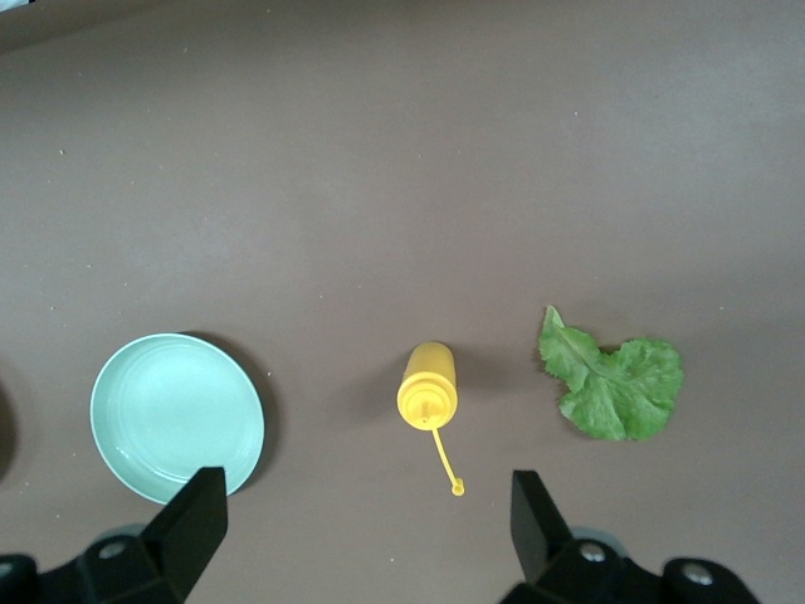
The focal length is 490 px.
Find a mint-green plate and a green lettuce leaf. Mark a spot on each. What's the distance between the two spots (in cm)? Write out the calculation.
Mint-green plate: at (174, 409), depth ≈ 54.9 cm
Green lettuce leaf: at (621, 397), depth ≈ 50.1 cm
Difference in the image plane ≈ 48.7 cm
Depth difference = 54.9 - 50.1 = 4.8 cm
Straight-line distance = √(difference in the image plane² + depth difference²) = √(48.7² + 4.8²) = 48.9 cm
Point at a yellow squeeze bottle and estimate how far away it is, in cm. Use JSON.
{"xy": [429, 395], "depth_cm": 37.2}
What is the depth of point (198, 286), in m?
0.535
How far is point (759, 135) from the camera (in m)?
0.466
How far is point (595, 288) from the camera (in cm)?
49.8
